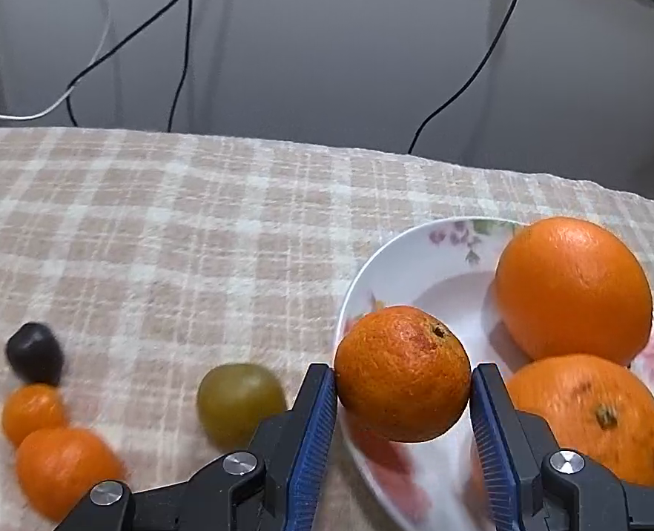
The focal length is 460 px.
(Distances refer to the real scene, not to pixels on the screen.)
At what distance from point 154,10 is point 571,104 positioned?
450mm

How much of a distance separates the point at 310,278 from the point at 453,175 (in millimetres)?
144

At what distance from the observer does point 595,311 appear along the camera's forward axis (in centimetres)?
15.1

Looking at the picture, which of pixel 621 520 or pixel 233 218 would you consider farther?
pixel 233 218

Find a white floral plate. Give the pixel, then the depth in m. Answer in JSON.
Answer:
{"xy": [451, 257], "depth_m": 0.208}

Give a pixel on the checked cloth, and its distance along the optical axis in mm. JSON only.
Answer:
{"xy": [152, 225], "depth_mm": 221}

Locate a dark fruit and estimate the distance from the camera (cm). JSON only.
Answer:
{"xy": [35, 353], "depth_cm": 14.9}

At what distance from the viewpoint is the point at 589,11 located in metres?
0.35

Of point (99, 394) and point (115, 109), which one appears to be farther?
point (115, 109)

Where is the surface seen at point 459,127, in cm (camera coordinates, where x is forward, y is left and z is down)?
(46.4, -14.1, -15.0)

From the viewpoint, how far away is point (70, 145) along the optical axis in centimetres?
25.3

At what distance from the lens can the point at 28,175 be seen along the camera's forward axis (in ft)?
0.76

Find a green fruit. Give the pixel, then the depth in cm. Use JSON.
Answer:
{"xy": [239, 403], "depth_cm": 14.2}

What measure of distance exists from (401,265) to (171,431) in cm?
11.7

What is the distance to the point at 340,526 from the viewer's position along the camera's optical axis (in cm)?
14.3

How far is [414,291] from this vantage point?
0.638 ft

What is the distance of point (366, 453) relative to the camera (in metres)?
0.13

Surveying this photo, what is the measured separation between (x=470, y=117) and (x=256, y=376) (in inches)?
15.88

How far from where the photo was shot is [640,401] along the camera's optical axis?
118 mm

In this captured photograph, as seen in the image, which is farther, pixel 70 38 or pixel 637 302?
pixel 70 38

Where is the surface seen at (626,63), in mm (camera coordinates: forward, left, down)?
(390, -326, -230)
